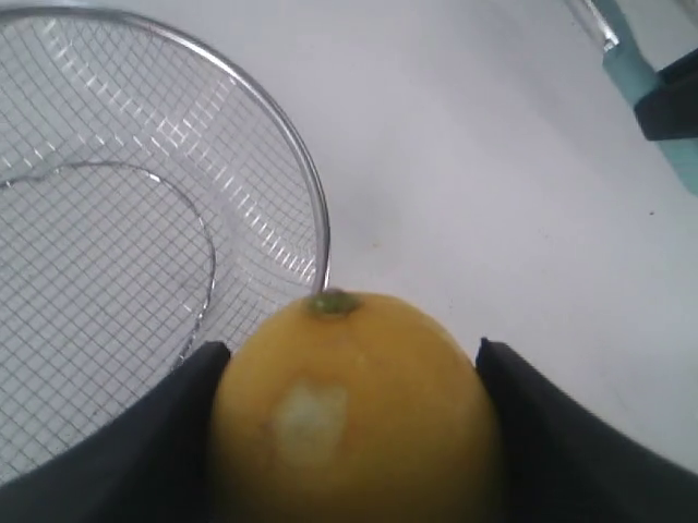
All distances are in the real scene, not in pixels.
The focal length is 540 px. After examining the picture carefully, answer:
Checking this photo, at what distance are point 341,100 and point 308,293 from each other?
13.8cm

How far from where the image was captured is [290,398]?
87 mm

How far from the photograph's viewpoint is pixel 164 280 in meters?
0.28

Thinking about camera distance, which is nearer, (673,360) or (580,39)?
(673,360)

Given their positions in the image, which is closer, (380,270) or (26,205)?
(26,205)

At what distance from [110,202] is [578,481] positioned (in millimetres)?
261

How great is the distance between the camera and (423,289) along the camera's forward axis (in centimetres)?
33.9

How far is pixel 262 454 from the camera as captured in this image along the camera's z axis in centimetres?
8.5

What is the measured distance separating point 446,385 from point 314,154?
10.44 inches

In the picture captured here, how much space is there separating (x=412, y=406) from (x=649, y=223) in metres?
0.42

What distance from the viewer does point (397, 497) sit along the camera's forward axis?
0.261ft

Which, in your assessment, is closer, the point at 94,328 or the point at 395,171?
the point at 94,328

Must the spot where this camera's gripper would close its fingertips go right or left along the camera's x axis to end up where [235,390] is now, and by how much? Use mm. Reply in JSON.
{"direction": "left", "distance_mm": 22}

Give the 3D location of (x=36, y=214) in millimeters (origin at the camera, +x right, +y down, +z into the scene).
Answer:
(-151, -11, 264)

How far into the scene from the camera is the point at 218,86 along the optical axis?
0.26 m

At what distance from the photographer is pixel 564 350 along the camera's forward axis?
14.38 inches

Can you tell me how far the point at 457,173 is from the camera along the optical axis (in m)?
0.38

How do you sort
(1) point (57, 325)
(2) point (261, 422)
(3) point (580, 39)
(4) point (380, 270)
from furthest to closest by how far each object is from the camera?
1. (3) point (580, 39)
2. (4) point (380, 270)
3. (1) point (57, 325)
4. (2) point (261, 422)

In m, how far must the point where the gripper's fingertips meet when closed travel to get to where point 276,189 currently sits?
0.18

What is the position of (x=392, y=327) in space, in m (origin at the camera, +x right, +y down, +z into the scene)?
(0.008, 0.017, 0.098)

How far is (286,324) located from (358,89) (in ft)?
0.96

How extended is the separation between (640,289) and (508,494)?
364 millimetres

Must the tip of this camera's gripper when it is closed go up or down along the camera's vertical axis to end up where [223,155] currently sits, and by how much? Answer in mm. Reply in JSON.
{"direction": "up", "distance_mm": 75}

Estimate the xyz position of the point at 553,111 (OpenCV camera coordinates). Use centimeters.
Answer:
(16.4, -10.0, 43.1)

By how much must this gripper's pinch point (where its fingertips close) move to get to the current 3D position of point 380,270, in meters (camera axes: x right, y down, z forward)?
(0.018, -0.011, 0.212)

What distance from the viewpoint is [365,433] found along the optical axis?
82 mm

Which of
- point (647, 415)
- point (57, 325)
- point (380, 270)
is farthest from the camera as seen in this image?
point (647, 415)
